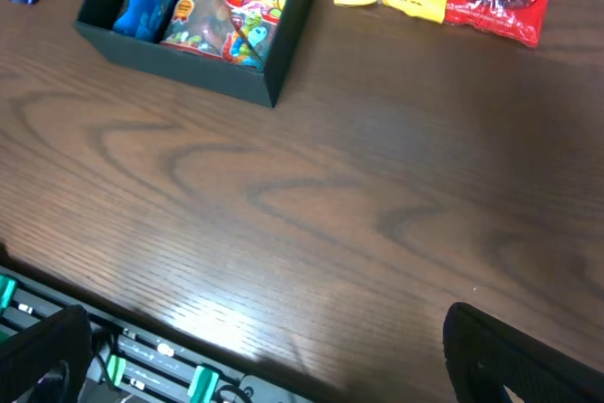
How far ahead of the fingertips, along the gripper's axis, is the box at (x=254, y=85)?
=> 28.7 cm
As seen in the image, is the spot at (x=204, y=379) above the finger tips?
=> no
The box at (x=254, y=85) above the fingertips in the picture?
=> yes
